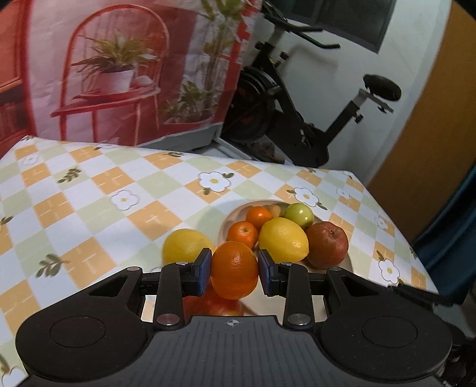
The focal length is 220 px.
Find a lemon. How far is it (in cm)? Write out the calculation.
Position in the image: (282, 239)
Edge pixels: (257, 240), (307, 239)
Apparent size = sqrt((307 - 257)**2 + (240 - 239)**2) = 50 px
True size ~ 6.0 cm
Distance from the camera = focal length * true size / apparent size = 220 * 6.0 / 50 = 26.4 cm
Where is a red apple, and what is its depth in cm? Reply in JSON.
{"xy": [327, 243], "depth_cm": 26.1}
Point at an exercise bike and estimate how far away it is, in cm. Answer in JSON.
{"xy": [300, 119], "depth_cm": 95.3}
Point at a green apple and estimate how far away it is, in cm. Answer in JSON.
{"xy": [299, 214], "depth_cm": 30.0}
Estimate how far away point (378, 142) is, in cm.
113.0
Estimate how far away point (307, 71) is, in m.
1.205
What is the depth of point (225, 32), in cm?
82.9
